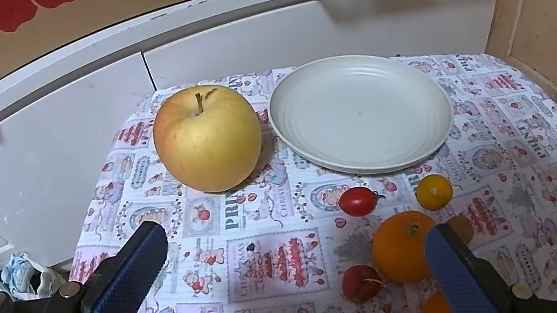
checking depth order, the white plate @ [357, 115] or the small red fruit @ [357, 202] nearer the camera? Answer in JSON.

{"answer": "small red fruit"}

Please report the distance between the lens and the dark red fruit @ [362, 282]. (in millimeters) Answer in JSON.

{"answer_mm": 182}

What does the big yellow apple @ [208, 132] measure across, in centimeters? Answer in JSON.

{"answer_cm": 8.8}

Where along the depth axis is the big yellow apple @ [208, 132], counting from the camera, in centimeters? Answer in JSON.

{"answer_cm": 21.8}

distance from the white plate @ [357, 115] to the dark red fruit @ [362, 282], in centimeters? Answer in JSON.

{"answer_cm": 18.8}

